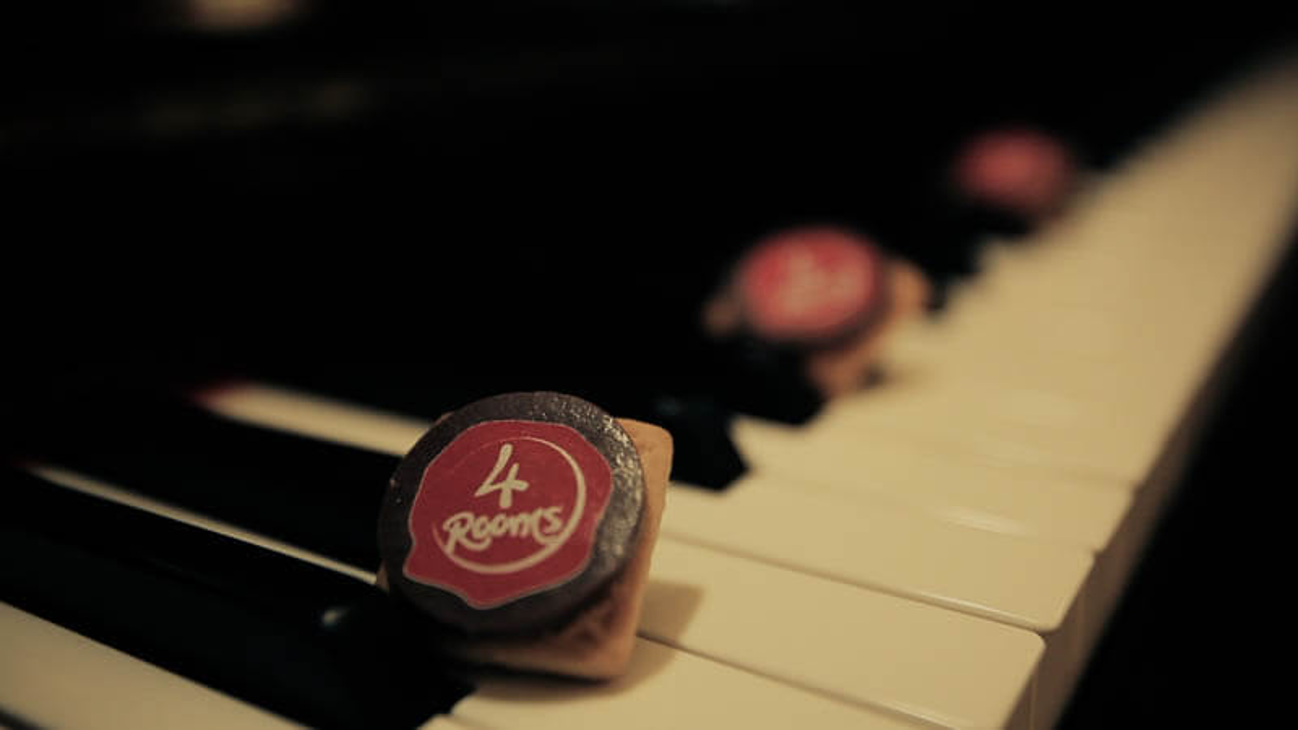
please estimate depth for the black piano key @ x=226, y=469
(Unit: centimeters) Approximately 24.0cm.
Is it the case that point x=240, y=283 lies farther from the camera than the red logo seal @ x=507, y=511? yes
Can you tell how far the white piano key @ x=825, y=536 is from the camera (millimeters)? It's roughly 231mm from the lens.
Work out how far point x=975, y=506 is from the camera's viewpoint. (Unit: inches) Roughly 9.4in.
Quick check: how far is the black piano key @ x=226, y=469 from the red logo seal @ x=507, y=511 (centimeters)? Somewhere around 5.9cm.
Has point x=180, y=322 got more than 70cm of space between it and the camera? no
